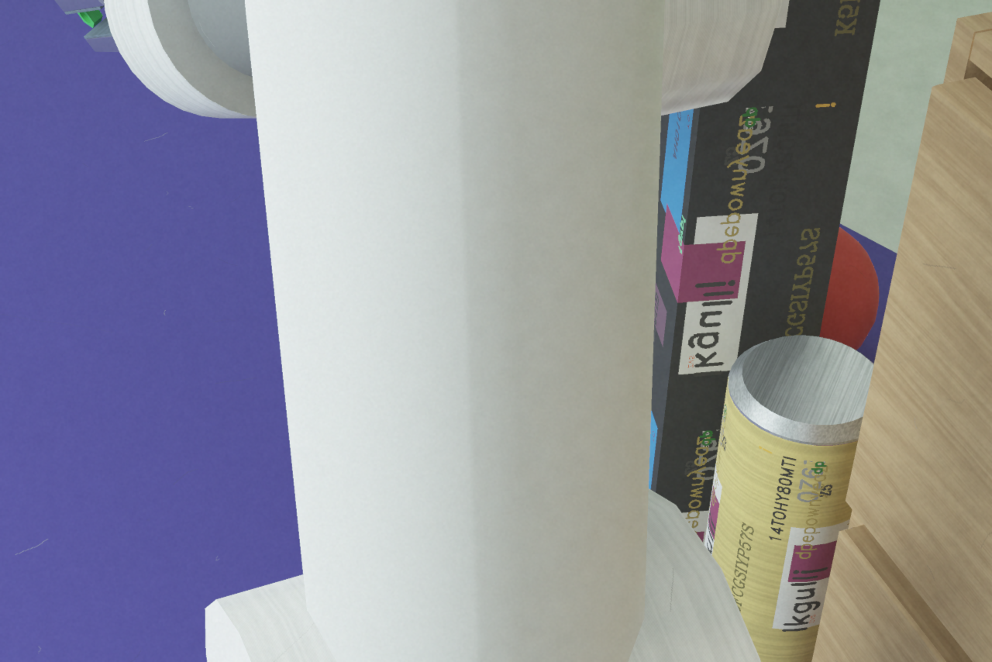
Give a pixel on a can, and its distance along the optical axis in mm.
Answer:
(785, 484), 555 mm

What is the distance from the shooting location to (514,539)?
1.087ft

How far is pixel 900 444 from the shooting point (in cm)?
45.3

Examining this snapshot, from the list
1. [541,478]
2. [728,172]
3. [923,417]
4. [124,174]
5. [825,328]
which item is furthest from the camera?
[124,174]

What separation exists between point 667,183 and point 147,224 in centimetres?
34.7

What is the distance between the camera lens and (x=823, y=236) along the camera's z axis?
22.79 inches

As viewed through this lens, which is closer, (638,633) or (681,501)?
(638,633)

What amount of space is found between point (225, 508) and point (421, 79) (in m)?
0.443

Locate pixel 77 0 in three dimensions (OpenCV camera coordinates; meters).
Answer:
(-0.163, -0.129, 0.677)

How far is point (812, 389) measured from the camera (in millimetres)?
556

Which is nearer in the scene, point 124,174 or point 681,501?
point 681,501

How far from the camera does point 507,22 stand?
276 mm

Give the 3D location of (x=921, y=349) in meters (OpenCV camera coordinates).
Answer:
(0.106, 0.005, 0.434)

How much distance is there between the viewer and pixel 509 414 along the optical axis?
1.035 feet

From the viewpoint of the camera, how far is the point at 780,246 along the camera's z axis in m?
0.578

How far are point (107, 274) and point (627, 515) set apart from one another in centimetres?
51.6

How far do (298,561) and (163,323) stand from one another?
0.541 ft

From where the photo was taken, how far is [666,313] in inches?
23.79
